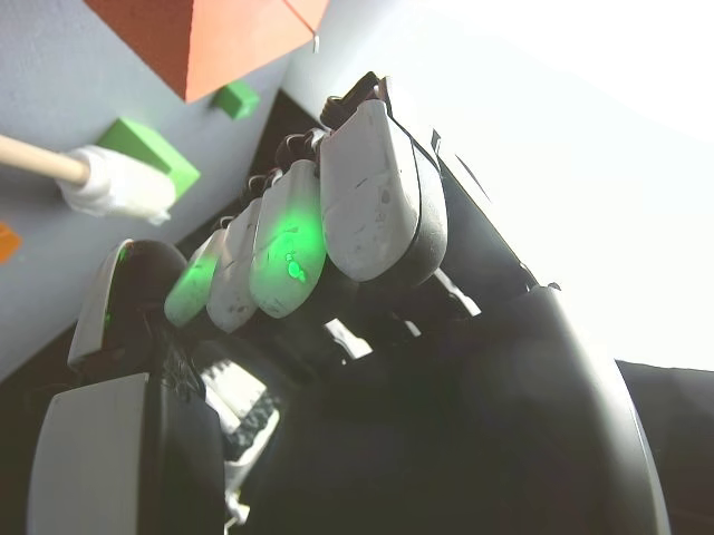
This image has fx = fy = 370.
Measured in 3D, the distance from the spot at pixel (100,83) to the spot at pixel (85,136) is 5.7 centimetres.
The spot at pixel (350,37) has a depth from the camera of 60.6 centimetres.
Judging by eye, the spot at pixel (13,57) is 21.0 centimetres from the camera.
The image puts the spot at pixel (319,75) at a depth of 67.0 centimetres.
